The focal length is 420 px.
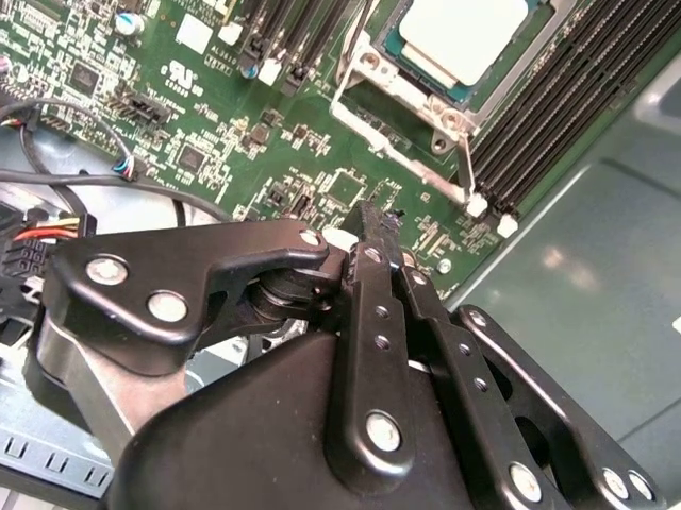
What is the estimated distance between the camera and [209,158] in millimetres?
213

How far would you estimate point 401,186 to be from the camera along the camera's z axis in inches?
8.62

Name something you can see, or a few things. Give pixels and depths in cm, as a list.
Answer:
- thin locking lever [465, 159]: 20.6 cm
- cpu cover [426, 103]: 19.5 cm

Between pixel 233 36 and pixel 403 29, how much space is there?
0.071 m

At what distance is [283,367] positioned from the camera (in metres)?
0.074

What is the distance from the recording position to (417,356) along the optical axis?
4.00 inches

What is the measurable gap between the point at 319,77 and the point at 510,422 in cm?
16.7

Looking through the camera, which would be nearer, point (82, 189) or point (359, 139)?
point (359, 139)

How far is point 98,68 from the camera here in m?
0.193

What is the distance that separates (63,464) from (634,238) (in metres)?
0.273

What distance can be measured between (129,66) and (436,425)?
20.1cm

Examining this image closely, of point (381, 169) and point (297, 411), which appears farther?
point (381, 169)

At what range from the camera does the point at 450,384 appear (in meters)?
0.084

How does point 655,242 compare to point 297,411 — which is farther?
point 655,242

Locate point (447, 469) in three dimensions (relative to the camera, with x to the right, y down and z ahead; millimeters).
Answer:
(18, 36, 69)

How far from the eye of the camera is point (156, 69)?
0.633 ft

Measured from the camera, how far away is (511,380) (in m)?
0.104

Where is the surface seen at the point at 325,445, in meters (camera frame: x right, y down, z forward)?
(-0.002, 0.029, 0.063)
